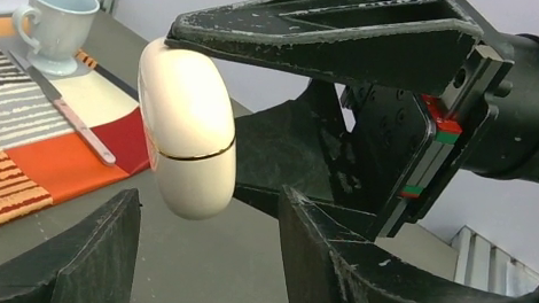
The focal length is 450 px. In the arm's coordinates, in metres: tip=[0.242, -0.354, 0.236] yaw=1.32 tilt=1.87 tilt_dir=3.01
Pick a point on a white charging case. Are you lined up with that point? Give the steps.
White charging case: pixel (184, 98)
Going straight down, the gripper lands at: (207, 199)
Error right in the image ≈ -0.020 m
Error up in the image ≈ -0.018 m (measured in the arm's xy plane; from this camera angle, the point appears above the landing spot)
Image right, in the arm's axes = (cos(yaw), sin(yaw)) = (cos(1.32), sin(1.32)) = (0.248, 0.969)
Image up, in the arm's axes = (-sin(yaw), cos(yaw)) = (-0.969, 0.248)
Move = error right × image right + error up × image up = -0.020 × (0.248, 0.969) + (-0.018) × (-0.969, 0.248) = (0.012, -0.024) m
Goal = tip + move = (0.242, -0.354) + (0.012, -0.024) = (0.254, -0.378) m
Length of the move = √(0.012² + (-0.024)²) = 0.027 m
Lined up (within 0.02 m)? 0.027 ≥ 0.02, so no
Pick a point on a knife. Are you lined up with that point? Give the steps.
Knife: pixel (49, 90)
Going straight down, the gripper lands at: (207, 199)
Error right in the image ≈ -0.138 m
Error up in the image ≈ 0.373 m
Image right, in the arm's axes = (cos(yaw), sin(yaw)) = (cos(1.32), sin(1.32)) = (0.248, 0.969)
Image up, in the arm's axes = (-sin(yaw), cos(yaw)) = (-0.969, 0.248)
Move = error right × image right + error up × image up = -0.138 × (0.248, 0.969) + 0.373 × (-0.969, 0.248) = (-0.396, -0.041) m
Goal = tip + move = (0.242, -0.354) + (-0.396, -0.041) = (-0.154, -0.395) m
Length of the move = √((-0.396)² + (-0.041)²) = 0.398 m
Lined up (within 0.02 m)? 0.398 ≥ 0.02, so no
